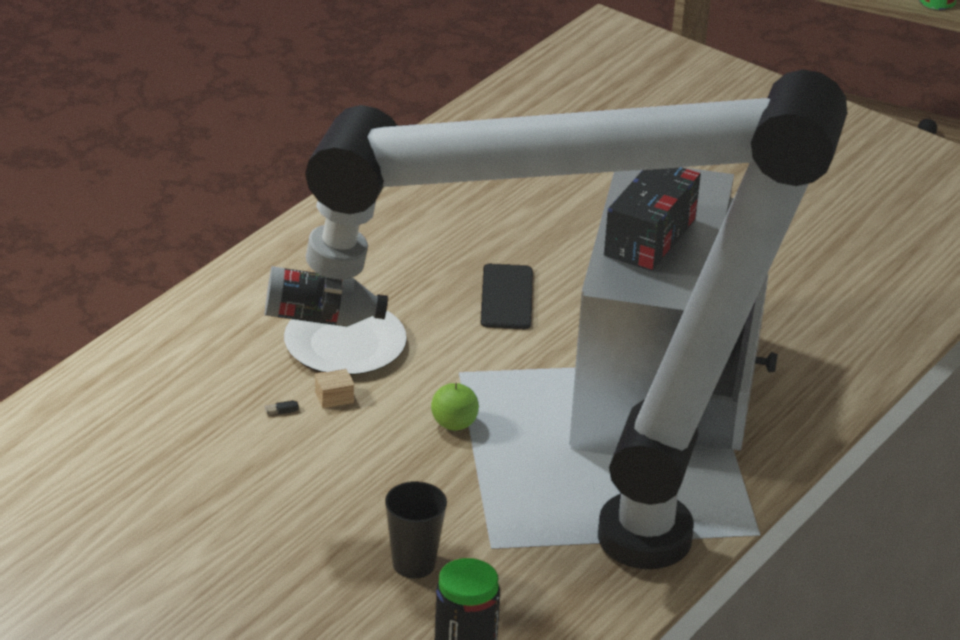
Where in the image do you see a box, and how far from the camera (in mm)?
(651, 216), 3062 mm

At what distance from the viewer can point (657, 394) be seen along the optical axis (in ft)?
9.484

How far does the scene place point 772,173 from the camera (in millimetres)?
2648

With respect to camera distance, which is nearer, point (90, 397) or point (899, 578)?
point (899, 578)

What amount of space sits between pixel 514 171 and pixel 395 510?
47.0cm

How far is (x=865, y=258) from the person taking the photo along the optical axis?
356.6 centimetres

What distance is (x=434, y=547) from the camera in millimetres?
2961

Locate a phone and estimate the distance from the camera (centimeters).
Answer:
(506,296), 344.1 centimeters

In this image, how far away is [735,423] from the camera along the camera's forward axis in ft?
10.331

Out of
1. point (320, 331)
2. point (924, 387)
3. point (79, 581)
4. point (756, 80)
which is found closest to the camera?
point (924, 387)

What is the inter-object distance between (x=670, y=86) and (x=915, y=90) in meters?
1.617

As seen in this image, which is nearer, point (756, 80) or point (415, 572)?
point (415, 572)

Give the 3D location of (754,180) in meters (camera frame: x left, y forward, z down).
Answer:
(-0.297, 2.686, -0.151)

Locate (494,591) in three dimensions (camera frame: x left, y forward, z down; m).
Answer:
(-0.016, 2.798, 0.306)

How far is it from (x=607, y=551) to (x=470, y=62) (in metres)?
2.548

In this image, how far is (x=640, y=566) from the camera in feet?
9.858

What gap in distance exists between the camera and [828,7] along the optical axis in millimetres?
5684

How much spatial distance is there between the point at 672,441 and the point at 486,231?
75.0 centimetres

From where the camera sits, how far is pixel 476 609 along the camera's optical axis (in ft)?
9.160
